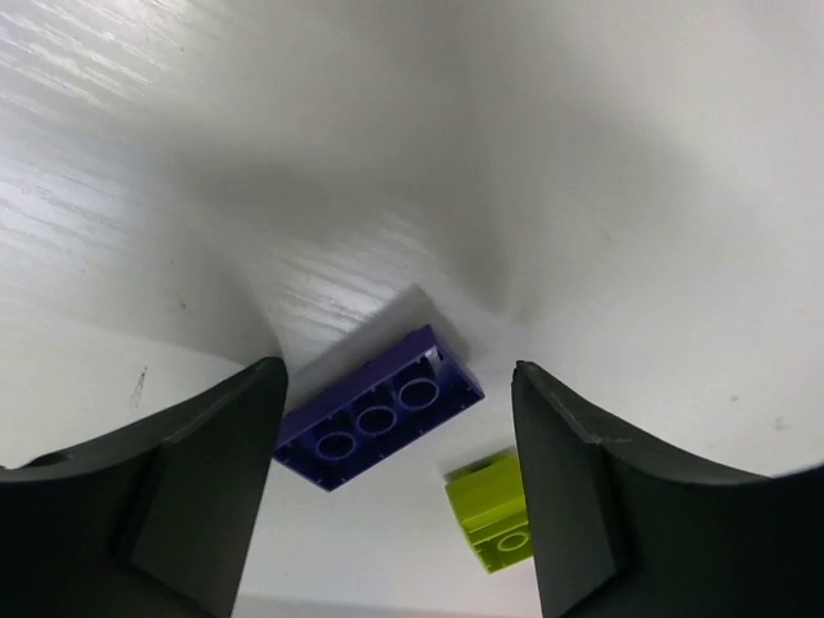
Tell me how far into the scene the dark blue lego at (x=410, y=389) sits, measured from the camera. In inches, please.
6.4 inches
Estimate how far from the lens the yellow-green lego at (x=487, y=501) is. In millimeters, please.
196 millimeters
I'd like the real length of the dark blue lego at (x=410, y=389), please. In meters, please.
0.065 meters
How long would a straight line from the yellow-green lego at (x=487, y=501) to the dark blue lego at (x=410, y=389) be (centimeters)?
6.6 centimeters
